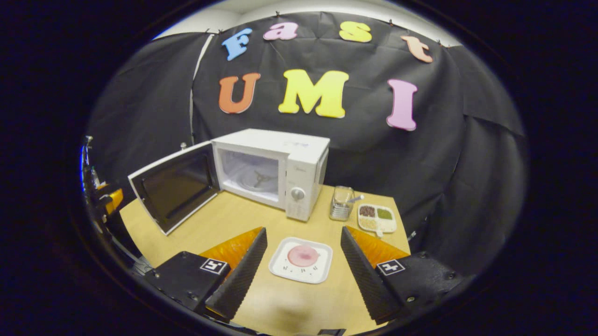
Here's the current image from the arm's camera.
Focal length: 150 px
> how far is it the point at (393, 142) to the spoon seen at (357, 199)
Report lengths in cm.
Approximately 47.8 cm
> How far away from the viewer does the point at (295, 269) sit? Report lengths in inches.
Approximately 12.1 in
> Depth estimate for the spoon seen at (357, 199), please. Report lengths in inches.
Approximately 16.9 in
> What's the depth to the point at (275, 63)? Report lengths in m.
Approximately 0.631 m
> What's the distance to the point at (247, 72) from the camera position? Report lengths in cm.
Approximately 67.1 cm
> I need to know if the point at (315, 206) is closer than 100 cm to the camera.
Yes
